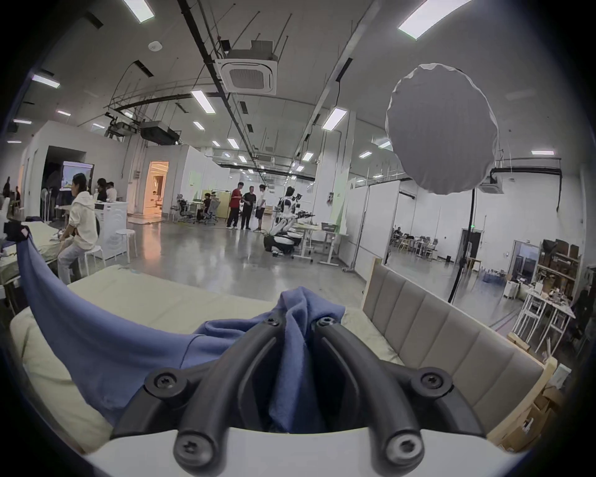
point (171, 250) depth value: 2.91 m
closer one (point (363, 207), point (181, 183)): Point (363, 207)
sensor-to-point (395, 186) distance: 2.36 m
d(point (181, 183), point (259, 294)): 6.30 m
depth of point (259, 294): 2.08 m
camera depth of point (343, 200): 3.73 m
